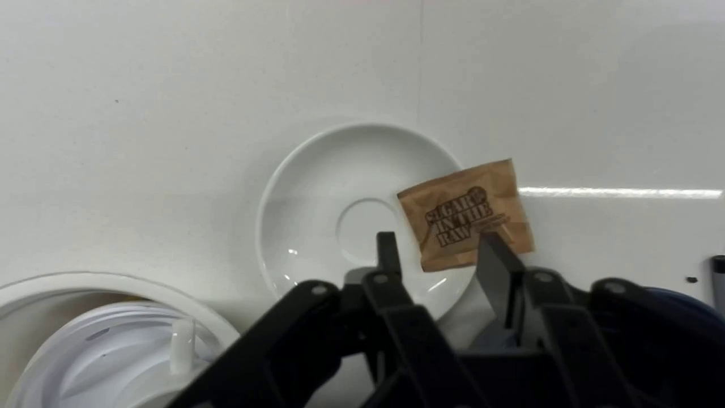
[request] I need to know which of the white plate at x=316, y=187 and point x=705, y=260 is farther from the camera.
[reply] point x=705, y=260
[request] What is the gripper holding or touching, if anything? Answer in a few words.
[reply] Possibly the packet; contact is unclear
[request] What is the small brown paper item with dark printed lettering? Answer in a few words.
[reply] A Sugar In The Raw packet
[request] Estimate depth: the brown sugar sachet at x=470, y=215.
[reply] about 0.235 metres
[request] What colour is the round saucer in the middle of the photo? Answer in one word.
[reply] White
